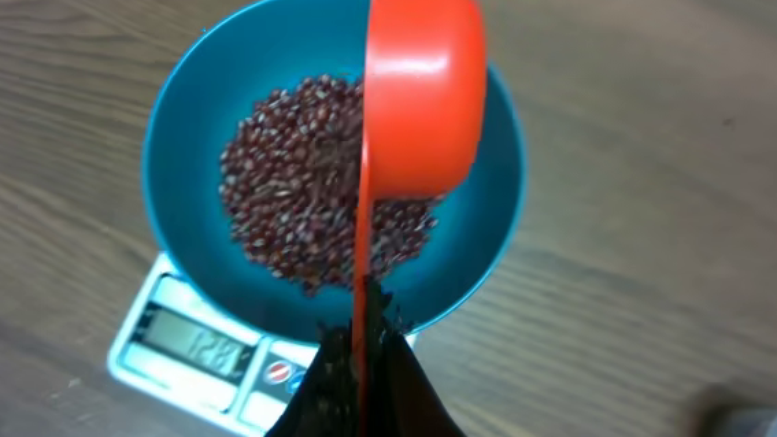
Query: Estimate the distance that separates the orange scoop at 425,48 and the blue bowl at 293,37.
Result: Approx. 15.6 cm
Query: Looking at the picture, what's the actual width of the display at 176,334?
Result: Approx. 2.0 cm
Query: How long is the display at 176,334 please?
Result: Approx. 5.2 cm
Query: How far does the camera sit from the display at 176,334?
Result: Approx. 24.6 cm
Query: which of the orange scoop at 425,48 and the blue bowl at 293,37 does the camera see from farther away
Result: The blue bowl
